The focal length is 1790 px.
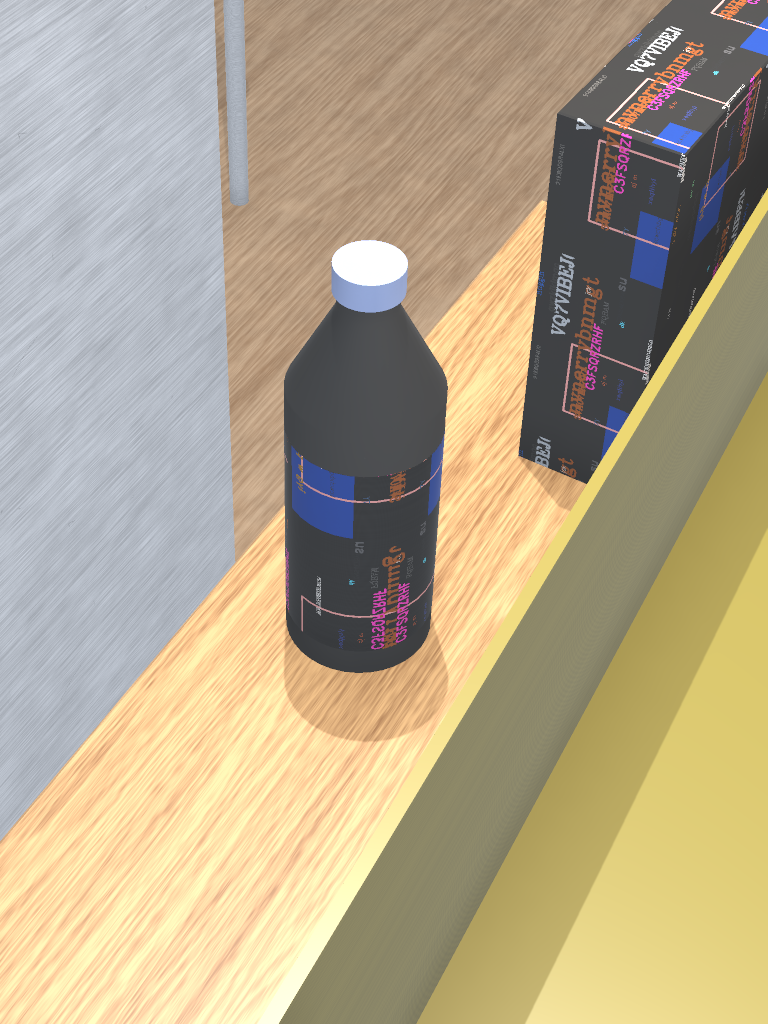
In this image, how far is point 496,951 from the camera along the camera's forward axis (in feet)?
2.352

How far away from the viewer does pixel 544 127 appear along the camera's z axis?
285.7 cm

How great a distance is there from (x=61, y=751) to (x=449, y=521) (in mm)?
544

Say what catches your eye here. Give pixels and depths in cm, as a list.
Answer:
- box [641, 217]: 79.9 cm

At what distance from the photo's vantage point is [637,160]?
781 millimetres

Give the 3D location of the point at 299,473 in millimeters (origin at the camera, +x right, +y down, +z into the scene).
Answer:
(-36, -16, 753)

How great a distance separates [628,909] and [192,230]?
65.2 cm

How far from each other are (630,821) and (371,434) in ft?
0.662

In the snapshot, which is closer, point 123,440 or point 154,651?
point 123,440

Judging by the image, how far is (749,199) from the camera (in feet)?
2.935

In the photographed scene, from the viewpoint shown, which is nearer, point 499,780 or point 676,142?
point 499,780

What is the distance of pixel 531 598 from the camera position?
0.627 m

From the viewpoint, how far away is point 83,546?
1249mm

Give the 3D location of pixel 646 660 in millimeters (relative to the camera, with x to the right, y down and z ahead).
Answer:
(122, 69, 830)

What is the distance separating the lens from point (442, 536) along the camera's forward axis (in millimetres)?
888

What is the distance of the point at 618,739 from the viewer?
2.612 ft

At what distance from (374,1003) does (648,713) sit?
9.58 inches

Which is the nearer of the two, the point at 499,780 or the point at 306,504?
the point at 499,780
